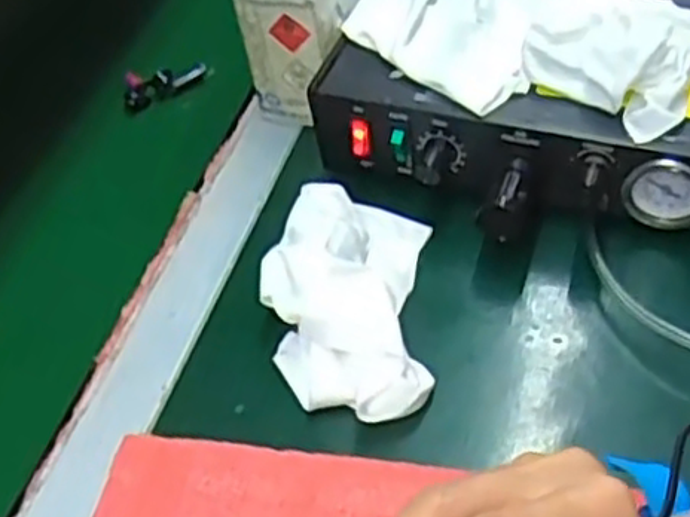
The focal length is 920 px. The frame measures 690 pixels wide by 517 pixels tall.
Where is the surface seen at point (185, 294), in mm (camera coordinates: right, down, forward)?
(-79, 20, 498)

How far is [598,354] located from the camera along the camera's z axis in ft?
1.43

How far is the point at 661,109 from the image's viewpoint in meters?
0.44

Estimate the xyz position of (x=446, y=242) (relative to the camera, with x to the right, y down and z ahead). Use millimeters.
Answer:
(58, -8, 502)

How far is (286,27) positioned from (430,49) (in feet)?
0.27

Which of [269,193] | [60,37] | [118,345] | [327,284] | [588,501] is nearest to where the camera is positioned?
[588,501]

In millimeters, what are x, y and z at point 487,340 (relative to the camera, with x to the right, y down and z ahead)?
(73, 41, 452)

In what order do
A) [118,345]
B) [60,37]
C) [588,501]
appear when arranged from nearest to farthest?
[588,501], [118,345], [60,37]

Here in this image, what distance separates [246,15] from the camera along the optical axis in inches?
20.64

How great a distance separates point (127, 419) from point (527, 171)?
9.19 inches

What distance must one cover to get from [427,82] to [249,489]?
229mm

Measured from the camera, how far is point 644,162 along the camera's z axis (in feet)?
1.47

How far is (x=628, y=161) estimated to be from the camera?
0.45 meters

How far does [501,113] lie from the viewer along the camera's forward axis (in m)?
0.47

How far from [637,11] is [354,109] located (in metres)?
0.16

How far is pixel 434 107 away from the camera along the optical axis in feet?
1.58

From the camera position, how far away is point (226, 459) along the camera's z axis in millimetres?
412

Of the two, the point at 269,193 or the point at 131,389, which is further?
the point at 269,193

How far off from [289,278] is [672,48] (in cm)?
22.6

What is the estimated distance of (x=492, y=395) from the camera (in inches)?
16.87

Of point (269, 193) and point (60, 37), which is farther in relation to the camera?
point (60, 37)

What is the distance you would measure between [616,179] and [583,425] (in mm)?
134

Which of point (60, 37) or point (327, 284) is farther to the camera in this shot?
point (60, 37)
